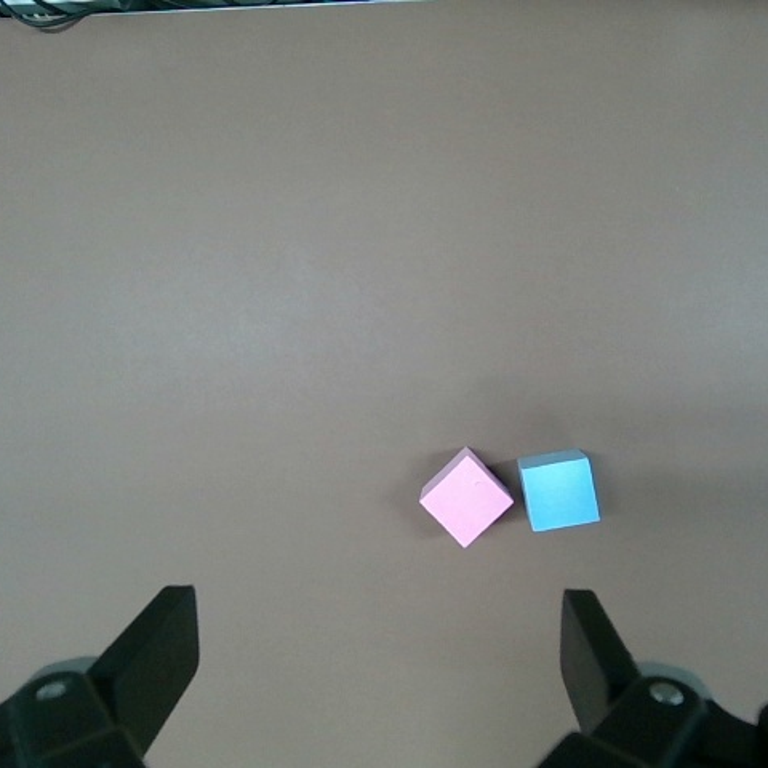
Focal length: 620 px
How much more must the gripper move forward for its fingers to be level with the blue block at pixel (559, 490) (millimeters)? Roughly is fine.
Answer:
394 mm
Looking at the image, how far left or right of the fingertips is the blue block at pixel (559, 490) (millimeters)? Roughly is fine.
Answer:
138 mm right
How far does the pink block at pixel (466, 496) sit to either side of the jaws (millimeters)? Roughly is fine.
Answer:
54 mm right
What is the depth value of the pink block at pixel (466, 496) (millimeters)? Roughly is fine.
Answer:
566 mm
